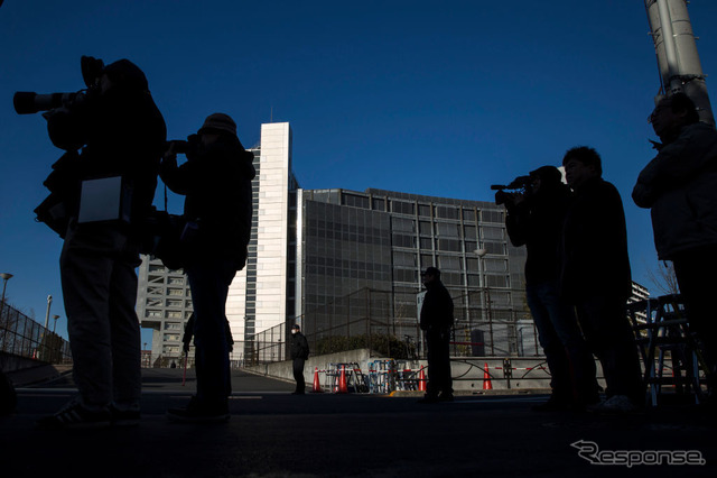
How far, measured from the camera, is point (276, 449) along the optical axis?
1812mm

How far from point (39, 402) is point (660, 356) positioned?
620 cm

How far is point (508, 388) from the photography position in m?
15.3

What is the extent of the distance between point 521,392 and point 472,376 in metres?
1.53

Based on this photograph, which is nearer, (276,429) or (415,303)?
(276,429)

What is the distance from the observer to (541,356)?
56.7 feet

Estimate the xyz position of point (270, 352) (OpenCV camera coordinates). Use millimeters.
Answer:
(-5208, 6733, 31016)

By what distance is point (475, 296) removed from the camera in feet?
60.5

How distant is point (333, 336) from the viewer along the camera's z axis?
67.3ft

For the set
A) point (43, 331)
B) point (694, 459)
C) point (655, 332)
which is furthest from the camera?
point (43, 331)

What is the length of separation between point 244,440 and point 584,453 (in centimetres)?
124

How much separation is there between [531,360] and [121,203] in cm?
1564

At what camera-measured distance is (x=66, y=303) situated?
2631mm

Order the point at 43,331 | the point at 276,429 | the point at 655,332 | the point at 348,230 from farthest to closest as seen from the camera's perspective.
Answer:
1. the point at 348,230
2. the point at 43,331
3. the point at 655,332
4. the point at 276,429

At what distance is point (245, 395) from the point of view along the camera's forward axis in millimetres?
9578

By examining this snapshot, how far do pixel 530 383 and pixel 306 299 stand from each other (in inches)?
2370

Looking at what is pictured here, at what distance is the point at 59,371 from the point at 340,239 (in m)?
54.8

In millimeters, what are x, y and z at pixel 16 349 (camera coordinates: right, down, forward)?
(-12017, 3874, 18391)

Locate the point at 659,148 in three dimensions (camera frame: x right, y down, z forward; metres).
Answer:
(2.12, -0.64, 3.69)

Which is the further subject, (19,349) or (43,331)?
(43,331)

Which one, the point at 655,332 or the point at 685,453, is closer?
the point at 685,453

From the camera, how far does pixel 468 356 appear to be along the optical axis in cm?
1667

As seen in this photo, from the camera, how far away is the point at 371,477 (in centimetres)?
130
